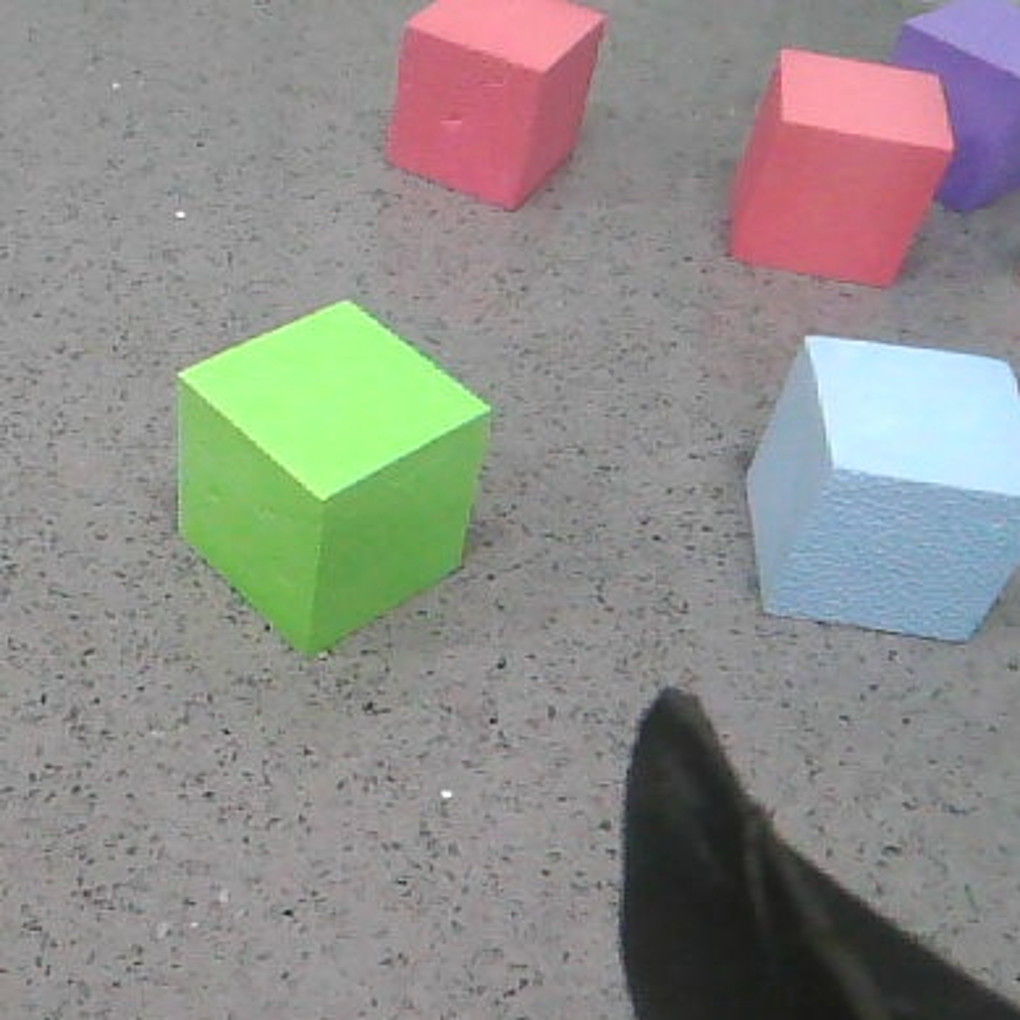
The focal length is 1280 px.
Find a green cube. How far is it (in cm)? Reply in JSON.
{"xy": [331, 470], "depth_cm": 31.6}
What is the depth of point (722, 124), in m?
0.585
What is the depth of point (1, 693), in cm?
33.8
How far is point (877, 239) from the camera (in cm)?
48.8
